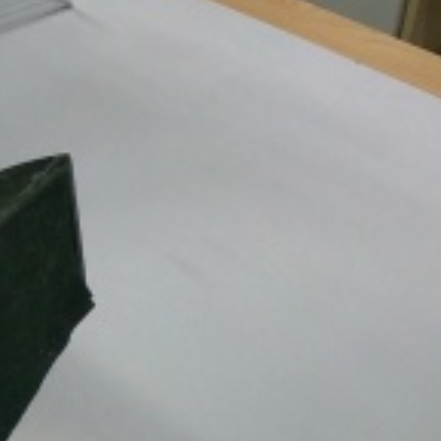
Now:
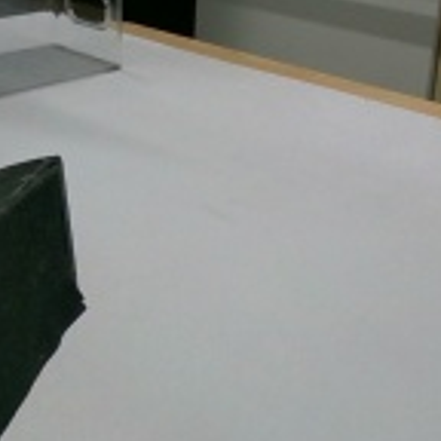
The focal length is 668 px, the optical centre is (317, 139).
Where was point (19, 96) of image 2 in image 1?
out of view
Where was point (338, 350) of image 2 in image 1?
out of view
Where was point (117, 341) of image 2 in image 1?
out of view
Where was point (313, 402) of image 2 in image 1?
out of view
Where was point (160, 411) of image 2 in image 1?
out of view
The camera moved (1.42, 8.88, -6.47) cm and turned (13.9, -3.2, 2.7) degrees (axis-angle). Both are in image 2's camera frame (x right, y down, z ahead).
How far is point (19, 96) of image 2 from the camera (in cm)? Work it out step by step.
In image 1: out of view, so can't triangulate
Depth ≈ 47.7 cm
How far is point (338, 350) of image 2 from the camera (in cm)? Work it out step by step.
In image 1: out of view, so can't triangulate
Depth ≈ 24.6 cm
